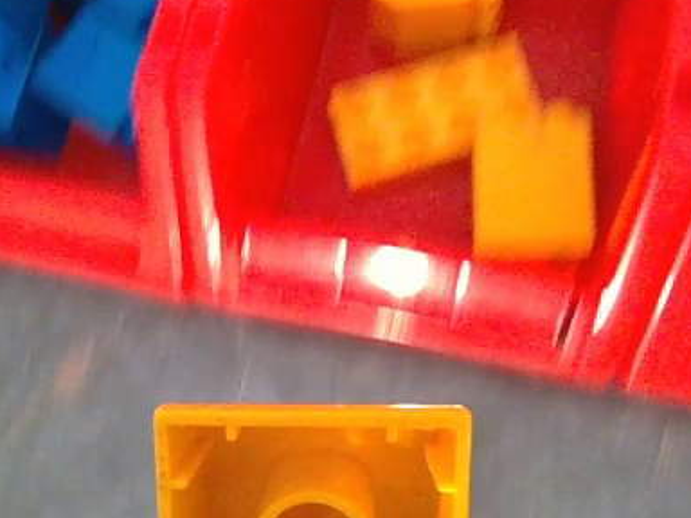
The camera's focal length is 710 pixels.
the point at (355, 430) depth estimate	8.4 centimeters
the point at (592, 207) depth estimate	19.9 centimeters
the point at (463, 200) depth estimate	23.4 centimeters
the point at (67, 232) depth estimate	21.0 centimeters
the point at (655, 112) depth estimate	16.0 centimeters
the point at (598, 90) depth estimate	23.9 centimeters
